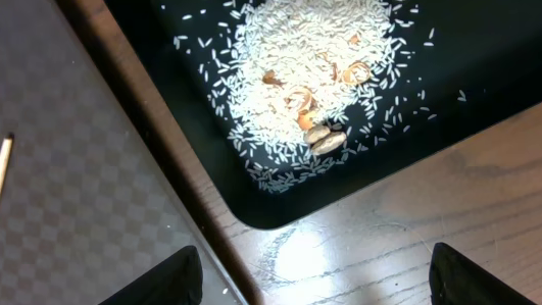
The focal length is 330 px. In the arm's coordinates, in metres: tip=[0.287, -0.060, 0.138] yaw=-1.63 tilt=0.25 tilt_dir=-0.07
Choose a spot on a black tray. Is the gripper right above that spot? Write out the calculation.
Black tray: pixel (538, 27)
Going straight down, the gripper lands at: (309, 163)
Error right in the image ≈ 0.152 m
Error up in the image ≈ 0.095 m
Image right, in the arm's axes = (cos(yaw), sin(yaw)) = (cos(-1.63), sin(-1.63)) = (-0.059, -0.998)
Image up, in the arm's axes = (-sin(yaw), cos(yaw)) = (0.998, -0.059)
Move = error right · image right + error up · image up = 0.152 · (-0.059, -0.998) + 0.095 · (0.998, -0.059) = (0.086, -0.157) m
Target = tip + move = (0.287, -0.060) + (0.086, -0.157) = (0.373, -0.217) m
Distance to move = √(0.086² + (-0.157)²) = 0.179 m
Lined up (within 0.02 m)? 0.179 ≥ 0.02, so no
